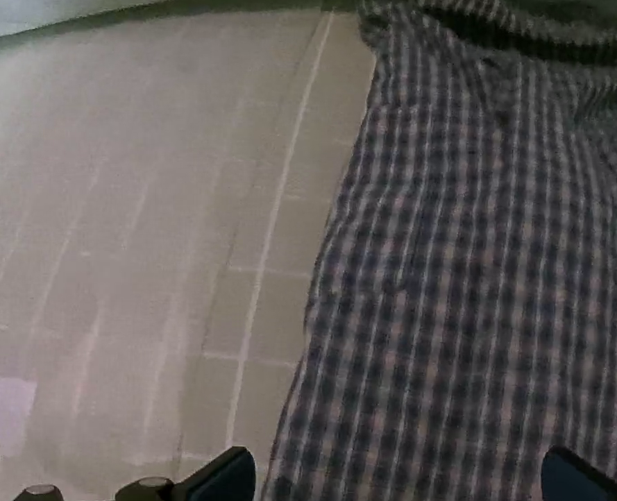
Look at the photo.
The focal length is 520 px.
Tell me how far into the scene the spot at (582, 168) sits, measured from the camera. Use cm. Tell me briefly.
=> Estimated at 22.1 centimeters.
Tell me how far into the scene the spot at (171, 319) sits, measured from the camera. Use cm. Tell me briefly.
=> Estimated at 22.9 centimeters.
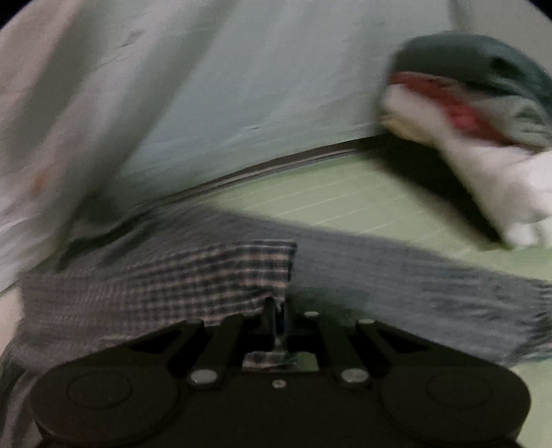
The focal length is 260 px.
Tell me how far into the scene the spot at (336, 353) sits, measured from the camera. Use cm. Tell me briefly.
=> Estimated at 6.5 centimeters.
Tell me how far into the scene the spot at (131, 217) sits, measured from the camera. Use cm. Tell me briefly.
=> Estimated at 35.5 centimeters.
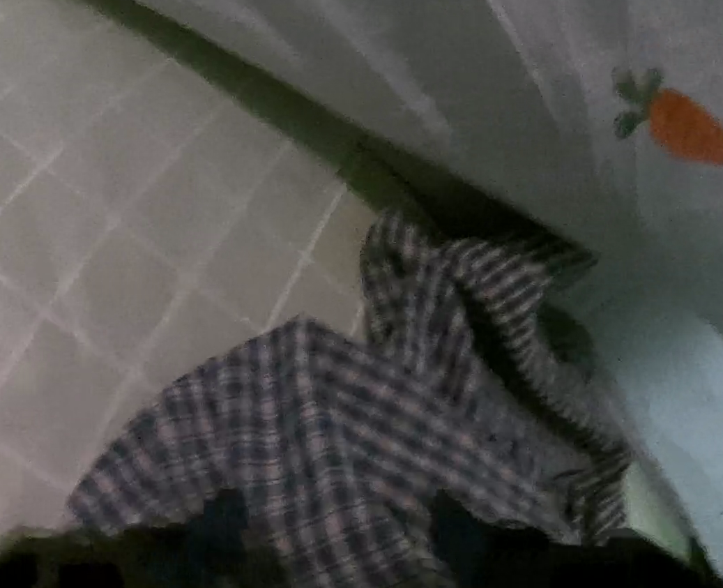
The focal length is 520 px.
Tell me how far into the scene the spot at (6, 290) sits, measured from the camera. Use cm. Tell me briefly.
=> Estimated at 13.7 centimeters.
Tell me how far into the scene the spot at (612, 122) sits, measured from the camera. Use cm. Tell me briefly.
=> Estimated at 17.9 centimeters.
